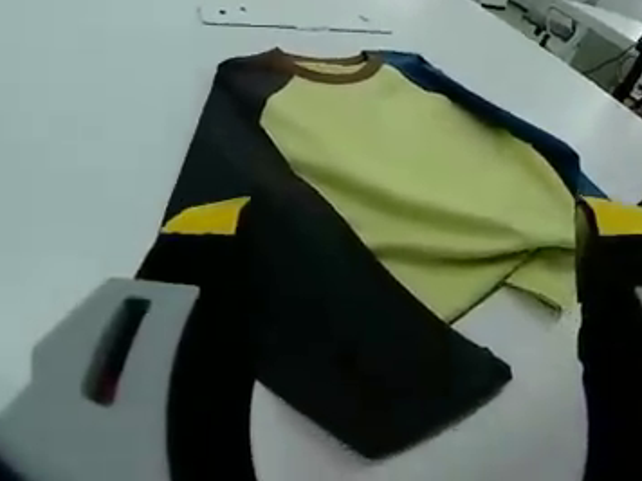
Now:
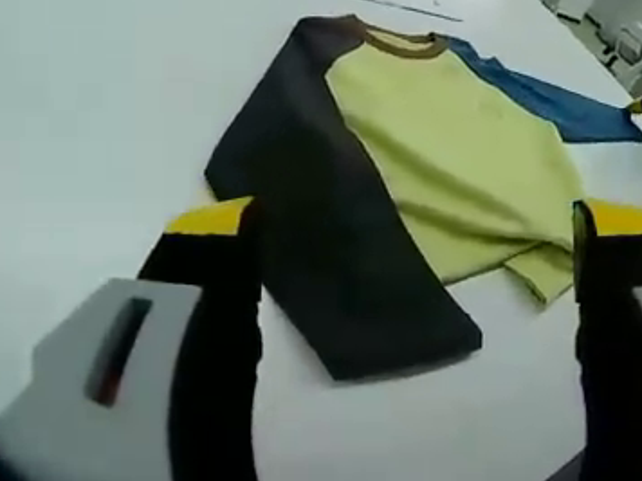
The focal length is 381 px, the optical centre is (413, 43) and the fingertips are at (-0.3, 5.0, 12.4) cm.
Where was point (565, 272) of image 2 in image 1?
[567, 272]
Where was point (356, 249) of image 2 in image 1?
[342, 312]
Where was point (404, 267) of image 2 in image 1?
[402, 318]
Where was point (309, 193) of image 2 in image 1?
[272, 261]
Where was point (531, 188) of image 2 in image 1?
[507, 195]
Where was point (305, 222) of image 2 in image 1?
[278, 295]
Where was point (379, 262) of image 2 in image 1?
[372, 320]
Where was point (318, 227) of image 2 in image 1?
[293, 298]
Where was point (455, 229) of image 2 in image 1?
[442, 261]
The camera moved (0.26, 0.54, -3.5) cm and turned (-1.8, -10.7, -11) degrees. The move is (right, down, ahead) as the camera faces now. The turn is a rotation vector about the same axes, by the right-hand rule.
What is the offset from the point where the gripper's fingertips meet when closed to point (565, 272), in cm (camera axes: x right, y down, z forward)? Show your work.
In image 1: (567, 272)
Lens distortion: too large to triangulate
Depth by eye ~ 26.1 cm
Right of the camera ~ 12.8 cm
Down from the camera ~ 19.5 cm
From the fingertips = (right, down, depth) - fingertips = (12.8, 19.5, 26.1) - (-0.3, 5.0, 12.4) = (13.1, 14.5, 13.7) cm
If I closed now, would that point be between the fingertips? no
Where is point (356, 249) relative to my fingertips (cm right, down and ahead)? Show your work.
In image 1: (342, 312)
Lens distortion: too large to triangulate
Depth by eye ~ 21.5 cm
Right of the camera ~ -3.7 cm
Down from the camera ~ 13.1 cm
From the fingertips = (right, down, depth) - fingertips = (-3.7, 13.1, 21.5) - (-0.3, 5.0, 12.4) = (-3.4, 8.1, 9.1) cm
If I closed now, would that point be between the fingertips? no
